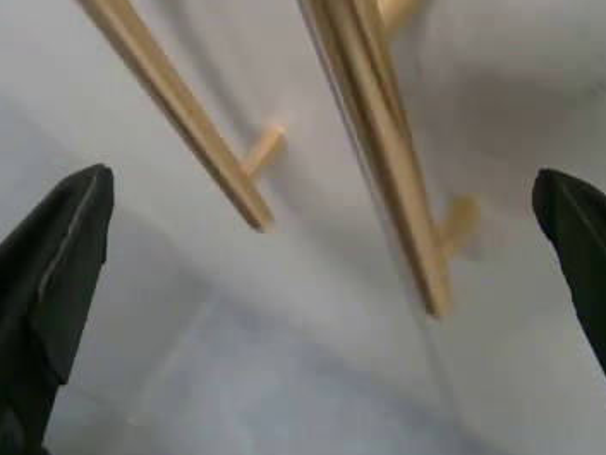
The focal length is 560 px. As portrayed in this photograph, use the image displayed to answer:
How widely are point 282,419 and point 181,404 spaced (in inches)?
6.47

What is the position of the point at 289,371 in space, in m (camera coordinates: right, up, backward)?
(-0.019, -0.203, -0.808)

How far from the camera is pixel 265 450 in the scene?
2.513 ft

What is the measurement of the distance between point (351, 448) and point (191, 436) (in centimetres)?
23.9

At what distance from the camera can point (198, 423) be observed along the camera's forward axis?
0.820 meters

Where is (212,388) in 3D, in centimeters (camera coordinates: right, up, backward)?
(-13.3, -23.6, -83.3)

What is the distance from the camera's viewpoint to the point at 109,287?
2.173 ft

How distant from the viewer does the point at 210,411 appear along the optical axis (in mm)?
821

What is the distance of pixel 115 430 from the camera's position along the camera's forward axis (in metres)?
0.769

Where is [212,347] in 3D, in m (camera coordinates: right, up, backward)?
(-0.136, -0.180, -0.852)

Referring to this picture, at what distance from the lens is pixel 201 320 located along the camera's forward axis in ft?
2.662

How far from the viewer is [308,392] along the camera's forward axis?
78.3 cm

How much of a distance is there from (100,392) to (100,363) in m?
0.049

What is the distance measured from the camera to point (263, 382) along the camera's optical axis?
2.659ft

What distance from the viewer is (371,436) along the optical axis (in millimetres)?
724
